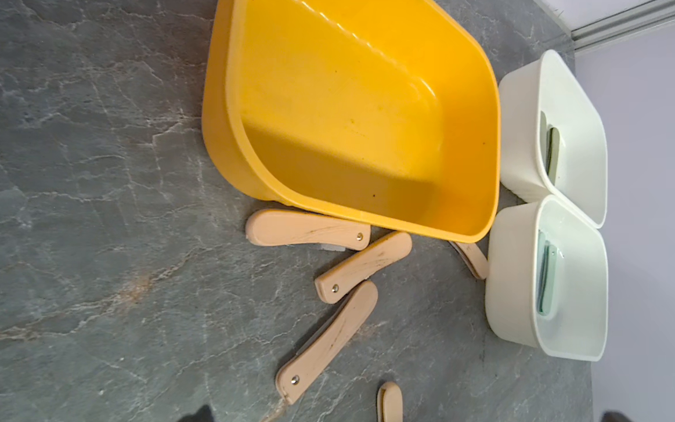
1. Depth order question: does pixel (523, 135) come after pixel (566, 260) going away from the camera? (yes/no)
no
2. farther from camera: pixel (264, 289) or pixel (617, 393)? Tell me briefly.
It would be pixel (617, 393).
3. How far is pixel (617, 393) away from pixel (523, 135)? Tell me briefly.
It's about 54.4 cm.
4. what is distance between pixel (264, 289) and pixel (112, 415)
Tell me briefly.
Just about 9.5 cm.
5. Next, the distance between pixel (597, 238) and pixel (566, 260). Tell me briefly.
Around 5.6 cm, point to point.
6. i need the depth for pixel (597, 238)
Tell me briefly.
About 50.0 cm.
